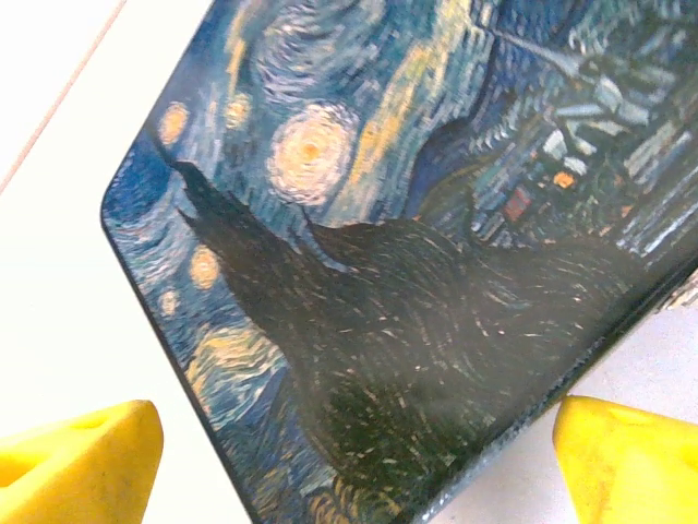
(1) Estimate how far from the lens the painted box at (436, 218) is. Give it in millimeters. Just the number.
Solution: 103
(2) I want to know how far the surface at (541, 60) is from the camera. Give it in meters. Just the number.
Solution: 0.093
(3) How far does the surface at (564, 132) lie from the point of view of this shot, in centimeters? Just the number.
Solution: 8.9
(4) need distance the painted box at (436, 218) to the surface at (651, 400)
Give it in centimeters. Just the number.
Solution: 10.4
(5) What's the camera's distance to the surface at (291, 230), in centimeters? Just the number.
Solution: 12.7
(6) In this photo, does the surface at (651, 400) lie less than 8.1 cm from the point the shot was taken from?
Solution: No.
